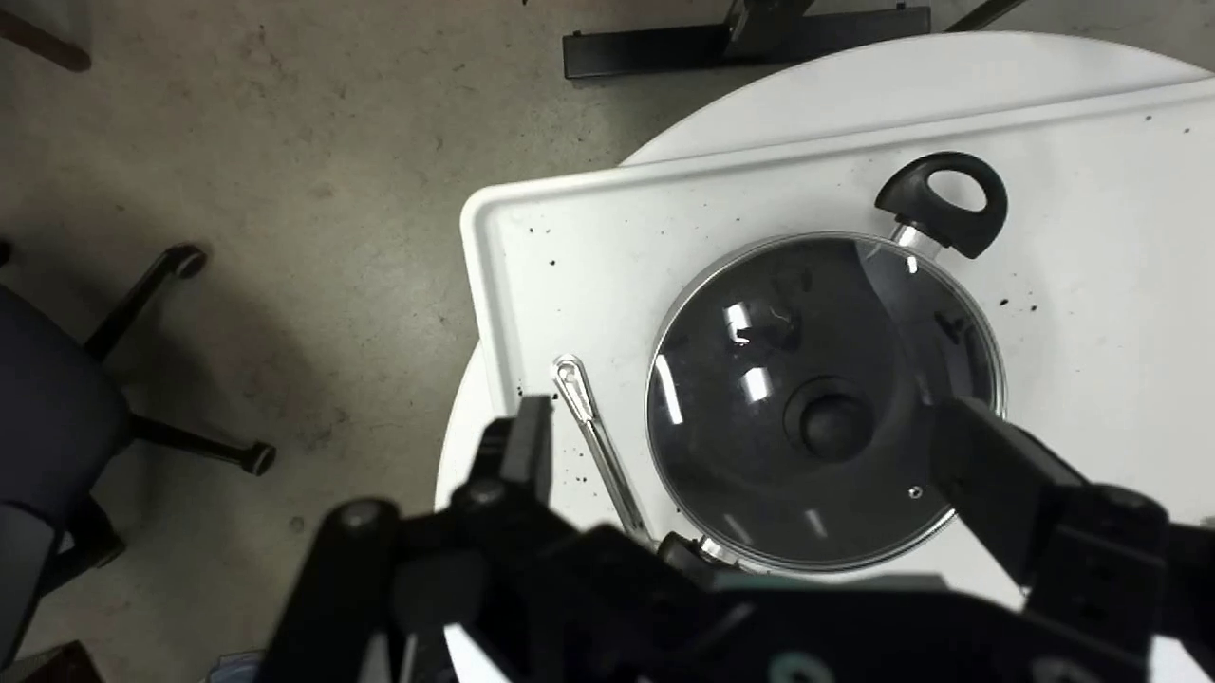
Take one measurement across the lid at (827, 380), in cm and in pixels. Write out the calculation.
Real span ≈ 25.4 cm
Endpoints: (738, 553), (897, 247)
Span in pixels = √((897 − 738)² + (553 − 247)²) = 345 px
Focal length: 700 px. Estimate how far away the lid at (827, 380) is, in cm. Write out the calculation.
Depth = focal length × real span ÷ span in pixels = 700 × 25.4 ÷ 345 = 51.5 cm
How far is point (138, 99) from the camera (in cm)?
145.6
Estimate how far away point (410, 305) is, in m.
1.498
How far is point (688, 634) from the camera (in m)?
0.080
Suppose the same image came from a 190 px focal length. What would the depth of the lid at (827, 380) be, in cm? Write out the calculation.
Depth = focal length × real span ÷ span in pixels = 190 × 25.4 ÷ 345 = 14.0 cm
